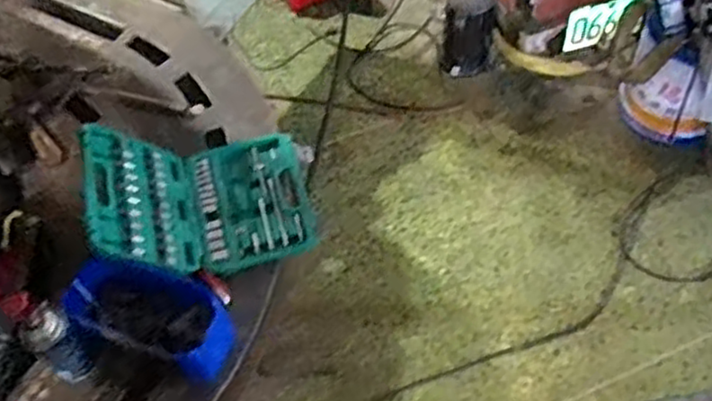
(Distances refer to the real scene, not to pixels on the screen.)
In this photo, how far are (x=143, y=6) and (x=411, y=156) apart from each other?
745mm

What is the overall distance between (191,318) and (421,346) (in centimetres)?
66.7

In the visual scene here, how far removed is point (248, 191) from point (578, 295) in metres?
0.827

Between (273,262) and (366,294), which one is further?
(366,294)

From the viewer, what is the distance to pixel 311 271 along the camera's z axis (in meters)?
1.637

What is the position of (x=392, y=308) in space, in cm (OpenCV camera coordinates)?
(8.3, 24.8, 160.4)

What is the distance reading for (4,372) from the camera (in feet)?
3.327

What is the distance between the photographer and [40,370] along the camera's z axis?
104.5cm

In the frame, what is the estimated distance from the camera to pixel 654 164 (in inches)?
68.46

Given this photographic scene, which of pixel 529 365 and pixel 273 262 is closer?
pixel 273 262

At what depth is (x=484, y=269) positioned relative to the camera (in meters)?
1.626

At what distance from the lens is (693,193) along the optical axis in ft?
5.593

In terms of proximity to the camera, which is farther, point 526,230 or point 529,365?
point 526,230

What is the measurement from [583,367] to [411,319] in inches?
15.10

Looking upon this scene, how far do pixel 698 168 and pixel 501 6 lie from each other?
0.646 m

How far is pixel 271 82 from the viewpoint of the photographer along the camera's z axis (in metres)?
1.980

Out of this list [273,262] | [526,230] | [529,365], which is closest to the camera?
[273,262]

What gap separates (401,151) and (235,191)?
71.2 cm

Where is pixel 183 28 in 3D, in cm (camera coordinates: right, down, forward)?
(-33.5, -33.5, 136.2)

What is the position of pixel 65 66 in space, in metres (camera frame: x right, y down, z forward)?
(-0.577, -0.267, 1.389)

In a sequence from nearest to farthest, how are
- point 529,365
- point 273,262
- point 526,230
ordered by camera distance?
point 273,262 < point 529,365 < point 526,230

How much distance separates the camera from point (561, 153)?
178.7cm

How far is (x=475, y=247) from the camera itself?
1.652 metres
